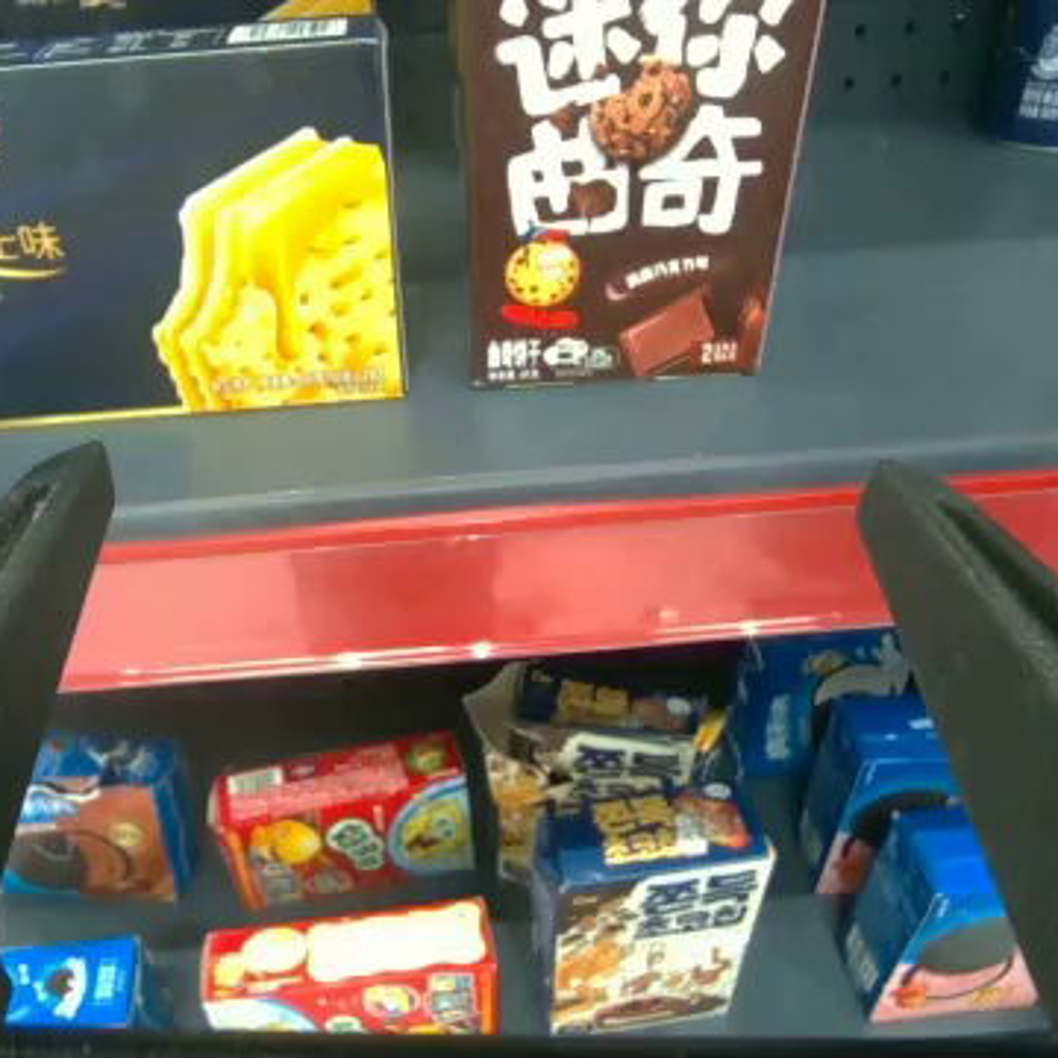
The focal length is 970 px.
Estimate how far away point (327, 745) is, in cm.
58.4
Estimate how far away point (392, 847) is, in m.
0.533
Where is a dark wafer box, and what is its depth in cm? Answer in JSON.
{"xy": [86, 221], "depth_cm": 26.0}
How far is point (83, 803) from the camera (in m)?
0.533
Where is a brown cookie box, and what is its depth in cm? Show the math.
Pixel: (639, 177)
Endpoints: (468, 193), (789, 193)
Apparent size = 789 - 468 = 321 px
Actual size: about 9.1 cm
Depth = focal length * actual size / apparent size = 970 * 9.1 / 321 = 27.5 cm
